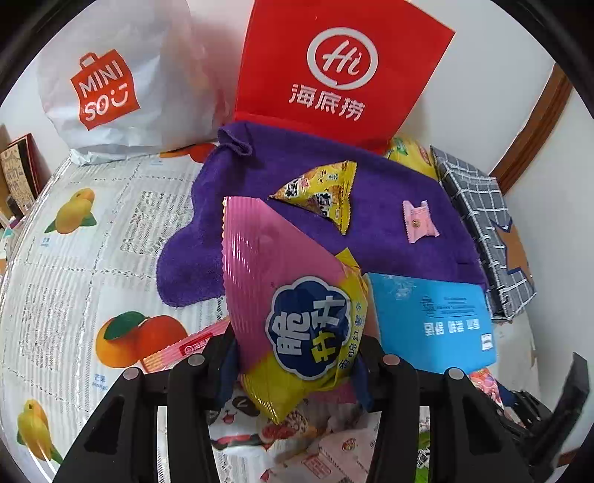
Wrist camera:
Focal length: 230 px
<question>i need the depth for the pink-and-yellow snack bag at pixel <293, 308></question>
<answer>3.3 inches, roughly.</answer>
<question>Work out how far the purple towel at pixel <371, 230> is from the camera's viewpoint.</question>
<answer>Its depth is about 9.8 inches.</answer>
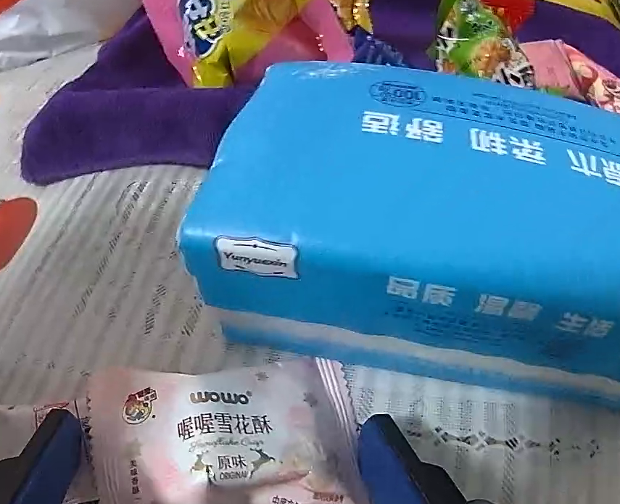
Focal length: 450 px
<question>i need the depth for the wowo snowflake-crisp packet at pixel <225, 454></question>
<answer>3.7 inches, roughly.</answer>
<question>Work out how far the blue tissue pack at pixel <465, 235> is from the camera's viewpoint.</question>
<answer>Its depth is about 3.7 inches.</answer>
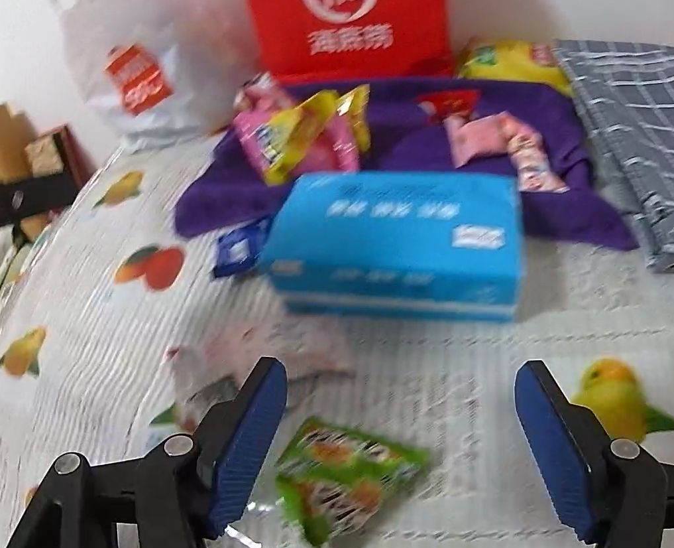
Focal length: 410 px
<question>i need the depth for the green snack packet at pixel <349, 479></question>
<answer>6.4 inches, roughly.</answer>
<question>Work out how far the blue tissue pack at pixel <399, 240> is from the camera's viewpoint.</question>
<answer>Its depth is about 9.0 inches.</answer>
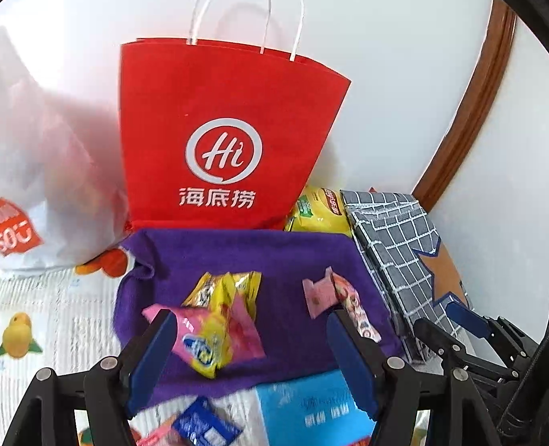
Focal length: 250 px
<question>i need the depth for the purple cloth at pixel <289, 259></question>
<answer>14.6 inches, roughly.</answer>
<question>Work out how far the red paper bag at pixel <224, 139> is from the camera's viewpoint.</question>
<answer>Its depth is about 9.7 inches.</answer>
